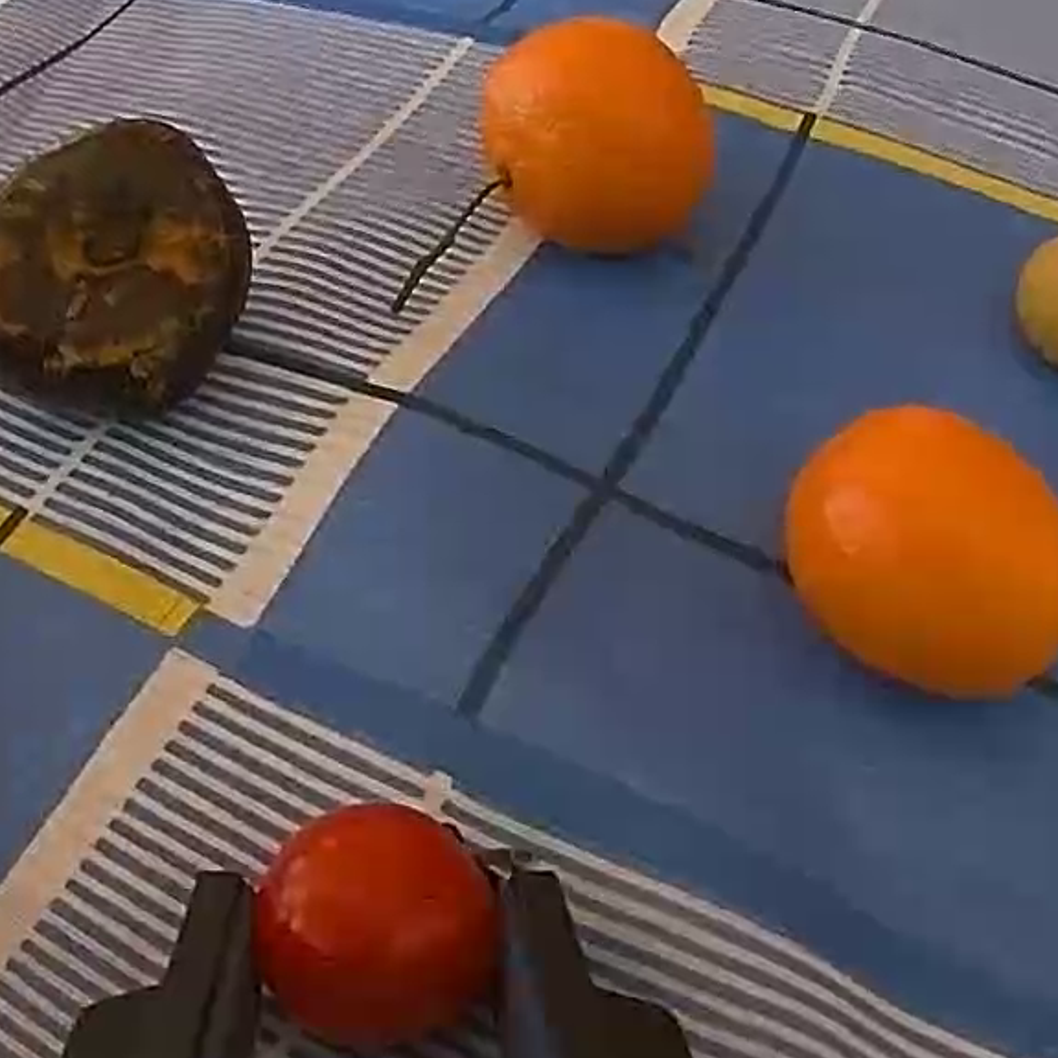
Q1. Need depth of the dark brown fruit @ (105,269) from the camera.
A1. Roughly 16.6 cm.

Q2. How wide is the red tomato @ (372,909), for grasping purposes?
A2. Roughly 2.5 cm.

